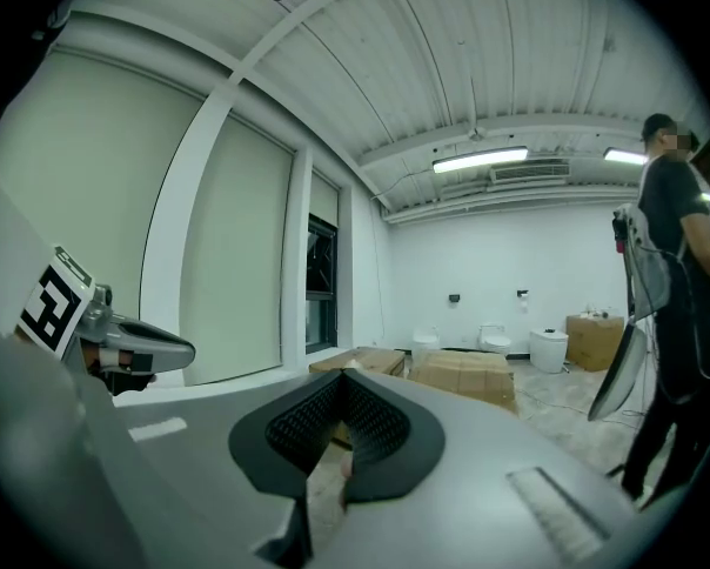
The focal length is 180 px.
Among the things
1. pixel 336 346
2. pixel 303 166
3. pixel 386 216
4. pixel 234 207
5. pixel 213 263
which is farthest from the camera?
pixel 386 216

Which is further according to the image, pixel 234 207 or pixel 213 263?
pixel 234 207

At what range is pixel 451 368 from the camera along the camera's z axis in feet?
2.596

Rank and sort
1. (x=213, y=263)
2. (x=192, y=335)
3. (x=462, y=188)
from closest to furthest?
(x=192, y=335) → (x=213, y=263) → (x=462, y=188)

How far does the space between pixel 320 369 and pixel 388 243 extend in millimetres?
2550

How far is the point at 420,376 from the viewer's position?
82.0 cm

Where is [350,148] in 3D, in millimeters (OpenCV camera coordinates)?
(-38, -1663, 1864)

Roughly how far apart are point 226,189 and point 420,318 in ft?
9.907

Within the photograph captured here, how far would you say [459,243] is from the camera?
8.766 feet

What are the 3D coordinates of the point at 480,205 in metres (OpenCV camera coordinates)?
(1.926, -1.210, 2.287)

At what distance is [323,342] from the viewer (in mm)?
2051

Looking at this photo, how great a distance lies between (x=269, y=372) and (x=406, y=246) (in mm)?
2838

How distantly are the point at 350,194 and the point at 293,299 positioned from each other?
1.583m

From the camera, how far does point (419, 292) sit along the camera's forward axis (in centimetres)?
293.3

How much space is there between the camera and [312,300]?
191.7 cm

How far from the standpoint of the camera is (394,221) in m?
3.063

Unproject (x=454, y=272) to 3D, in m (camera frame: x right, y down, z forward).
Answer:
(1.610, -0.199, 2.680)

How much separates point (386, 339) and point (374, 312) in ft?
1.924

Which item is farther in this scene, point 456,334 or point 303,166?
point 456,334

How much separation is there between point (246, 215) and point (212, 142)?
1.863 feet

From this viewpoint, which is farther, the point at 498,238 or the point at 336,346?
the point at 498,238

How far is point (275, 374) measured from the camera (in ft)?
3.845

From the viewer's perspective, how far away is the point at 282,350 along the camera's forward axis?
1.348 metres
